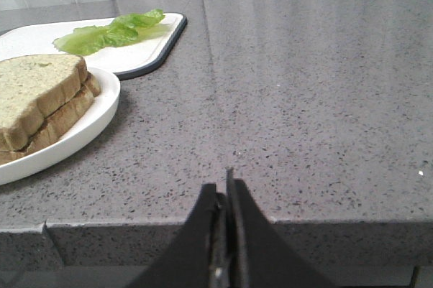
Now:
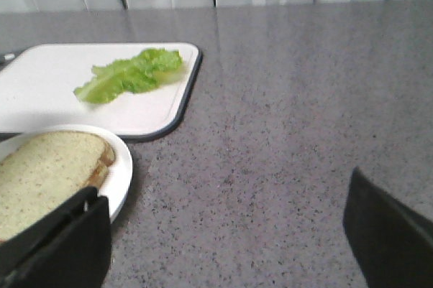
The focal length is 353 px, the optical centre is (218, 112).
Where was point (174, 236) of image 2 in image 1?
[150, 140]
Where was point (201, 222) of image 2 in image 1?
[180, 128]
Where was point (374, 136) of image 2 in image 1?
[362, 56]
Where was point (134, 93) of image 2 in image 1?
[115, 46]
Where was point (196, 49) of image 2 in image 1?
[181, 16]
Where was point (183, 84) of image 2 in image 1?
[166, 37]
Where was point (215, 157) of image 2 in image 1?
[197, 83]
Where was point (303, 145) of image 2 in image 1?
[288, 68]
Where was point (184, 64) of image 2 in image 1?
[168, 25]
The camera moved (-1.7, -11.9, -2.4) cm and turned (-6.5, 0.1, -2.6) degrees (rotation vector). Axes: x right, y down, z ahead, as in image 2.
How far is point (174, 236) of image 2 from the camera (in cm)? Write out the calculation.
Match in image 1: (150, 140)
Lens distortion: small
With the camera's turn undone = (150, 140) rotated by (6.5, -0.1, 2.6) degrees = (149, 97)
Shift in y = 97 - 236 = -139 px
Pixels from centre = 97 - 112 = -15 px
Depth = (focal length × move down - pixels from centre × move ahead) / shift = (353 × (-11.9) - (-15) × (-2.4)) / (-139) = (-4200.7 - 36) / (-139) = -4236.7 / (-139) = 30.5 cm
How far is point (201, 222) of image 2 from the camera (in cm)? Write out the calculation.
Match in image 1: (180, 128)
Lens distortion: small
With the camera's turn undone = (180, 128) rotated by (6.5, -0.1, 2.6) degrees = (180, 86)
Shift in y = 86 - 222 = -136 px
Pixels from centre = 86 - 112 = -26 px
Depth = (focal length × move down - pixels from centre × move ahead) / shift = (353 × (-11.9) - (-26) × (-2.4)) / (-136) = (-4200.7 - 62.4) / (-136) = -4263.1 / (-136) = 31.3 cm
